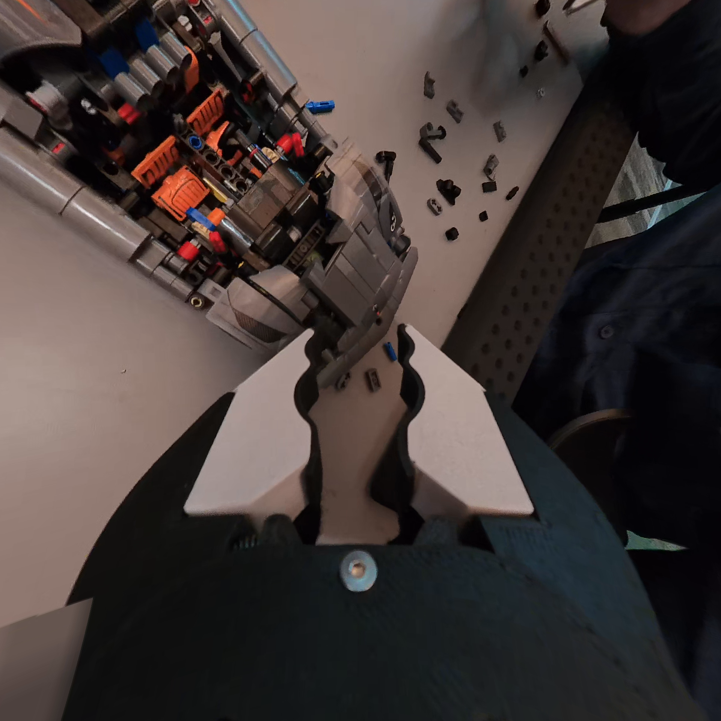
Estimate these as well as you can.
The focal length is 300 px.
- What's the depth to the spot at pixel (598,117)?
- Estimated at 13.0 in.
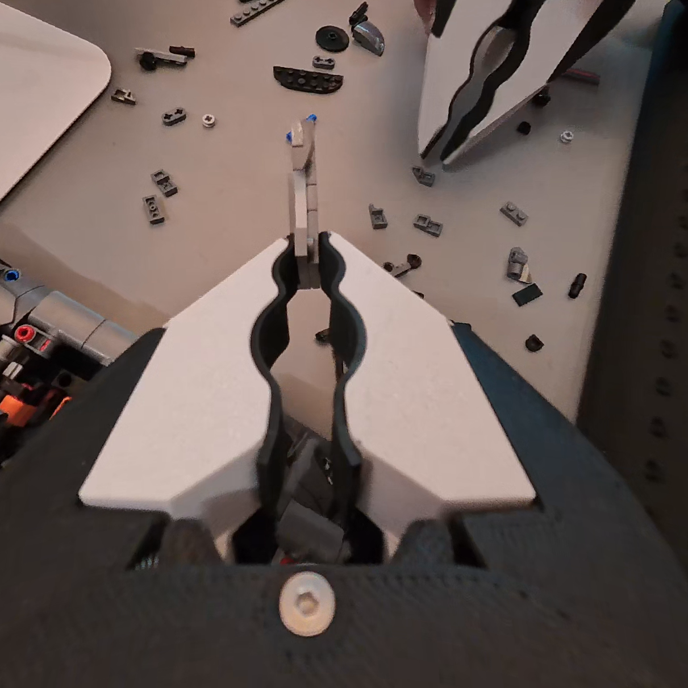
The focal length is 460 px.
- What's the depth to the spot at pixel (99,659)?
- Estimated at 1.9 in.
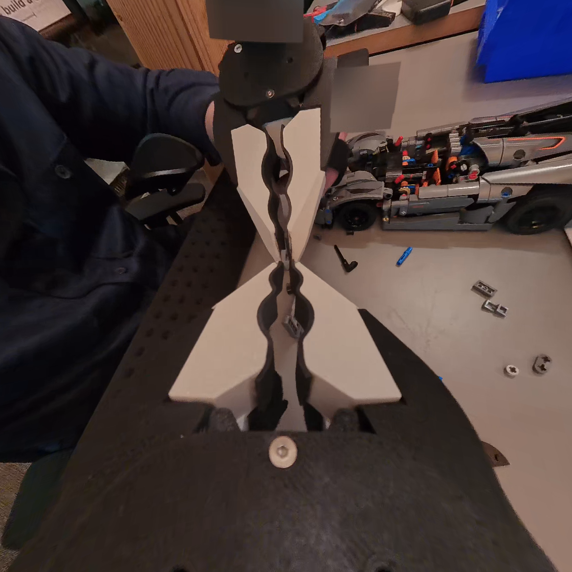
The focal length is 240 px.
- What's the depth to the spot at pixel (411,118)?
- Estimated at 15.1 in.
